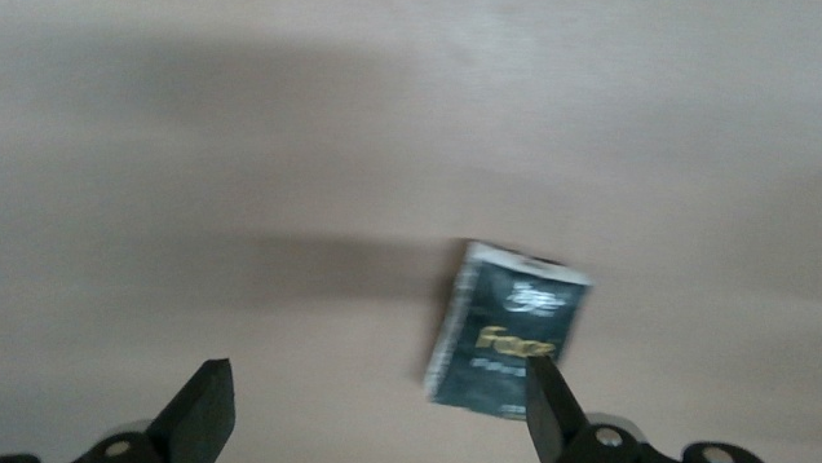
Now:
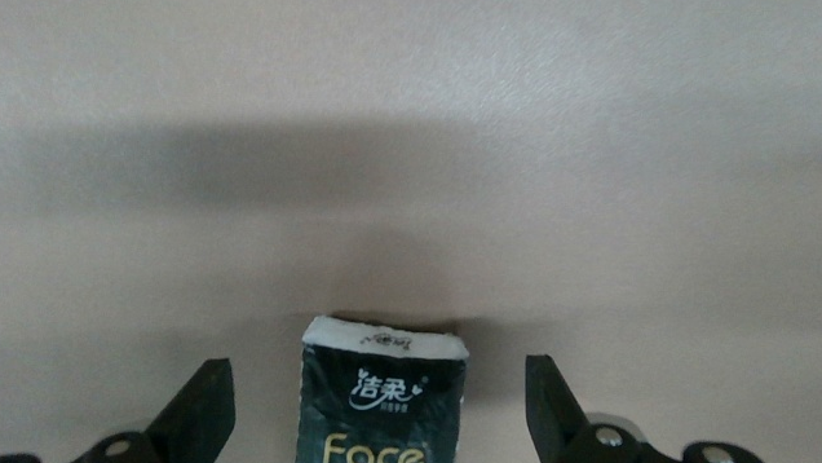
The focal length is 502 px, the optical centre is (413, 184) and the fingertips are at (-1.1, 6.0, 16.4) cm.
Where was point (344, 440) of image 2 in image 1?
[495, 331]
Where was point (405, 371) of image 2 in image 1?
[546, 288]
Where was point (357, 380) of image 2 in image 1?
[511, 290]
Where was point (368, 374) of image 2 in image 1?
[521, 287]
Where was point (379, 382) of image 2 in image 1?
[530, 293]
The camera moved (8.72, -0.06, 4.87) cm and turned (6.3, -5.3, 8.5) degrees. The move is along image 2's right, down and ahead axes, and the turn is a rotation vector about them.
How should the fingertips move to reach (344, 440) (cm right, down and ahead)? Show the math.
Same point in image 1: (495, 331)
Lens distortion: small
Without the rotation = (495, 331) rotated by (-6.3, 5.3, -8.5) degrees = (574, 379)
Disparity in x = 574 - 344 = 230 px
Pixels from centre = 574 - 413 = 161 px
Depth = (focal length * move right - pixels from centre * move ahead) / disparity = (502 * 8.72 - 161 * 4.87) / 230 = (4377.44 - 784.07) / 230 = 3593.37 / 230 = 15.6 cm
Right of the camera = (x - centre x) * depth / focal length = (344 - 413) * 15.6 / 502 = -2.1 cm
Down from the camera = (y - centre y) * depth / focal length = (440 - 184) * 15.6 / 502 = 8.0 cm
From the fingertips = (right, down, depth) - fingertips = (-2.1, 8.0, 15.6) - (-1.1, 6.0, 16.4) = (-1.0, 2.0, -0.8) cm
Between the fingers? no
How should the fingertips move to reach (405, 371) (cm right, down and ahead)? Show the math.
Same point in image 1: (546, 288)
Lens distortion: small
Without the rotation = (546, 288) rotated by (-6.3, 5.3, -8.5) degrees = (621, 325)
Disparity in x = 621 - 405 = 216 px
Pixels from centre = 621 - 413 = 208 px
Depth = (focal length * move right - pixels from centre * move ahead) / disparity = (502 * 8.72 - 208 * 4.87) / 216 = (4377.44 - 1012.96) / 216 = 3364.48 / 216 = 15.6 cm
Right of the camera = (x - centre x) * depth / focal length = (405 - 413) * 15.6 / 502 = -0.2 cm
Down from the camera = (y - centre y) * depth / focal length = (371 - 184) * 15.6 / 502 = 5.8 cm
From the fingertips = (right, down, depth) - fingertips = (-0.2, 5.8, 15.6) - (-1.1, 6.0, 16.4) = (0.9, -0.2, -0.8) cm
Between the fingers? yes
